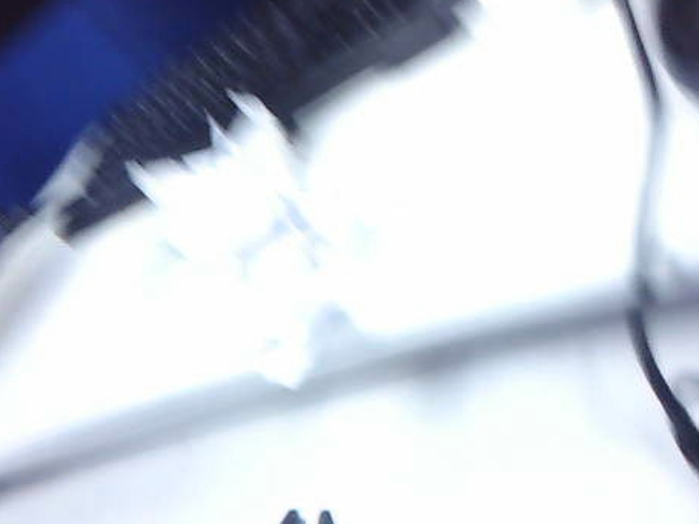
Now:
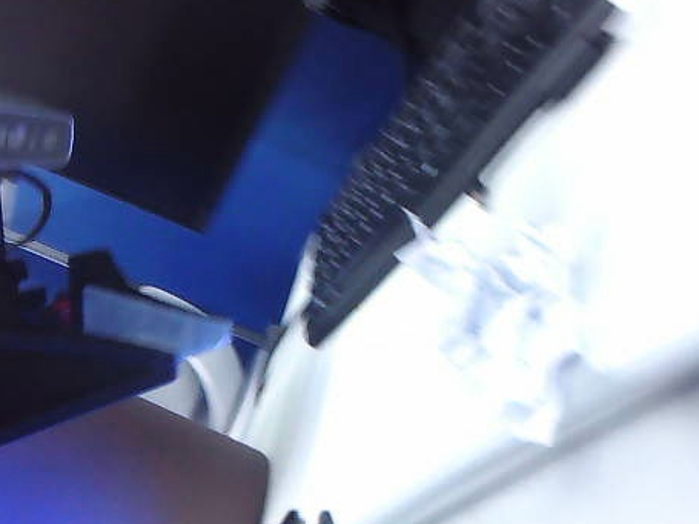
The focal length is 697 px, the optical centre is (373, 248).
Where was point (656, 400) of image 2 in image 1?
[395, 369]
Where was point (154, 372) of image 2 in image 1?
moved
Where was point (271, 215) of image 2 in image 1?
[53, 86]
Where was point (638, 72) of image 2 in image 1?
[473, 65]
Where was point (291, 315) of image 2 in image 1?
[42, 200]
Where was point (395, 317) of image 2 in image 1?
[165, 230]
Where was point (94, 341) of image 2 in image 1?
out of view
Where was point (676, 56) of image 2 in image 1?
[511, 61]
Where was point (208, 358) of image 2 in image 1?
out of view
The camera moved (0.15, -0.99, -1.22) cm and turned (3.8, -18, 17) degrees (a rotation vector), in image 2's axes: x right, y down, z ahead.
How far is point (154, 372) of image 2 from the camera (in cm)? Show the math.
Match in image 1: it moved, so can't triangulate
Depth ≈ 25.6 cm
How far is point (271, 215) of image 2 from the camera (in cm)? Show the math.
Match in image 1: (53, 86)
Lens distortion: small
Corrected for the turn = (53, 86) rotated by (-3.8, 18, -17) degrees = (268, 206)
Shift in y = 206 - 215 = -9 px, too small to triangulate
Depth ≈ 89.4 cm
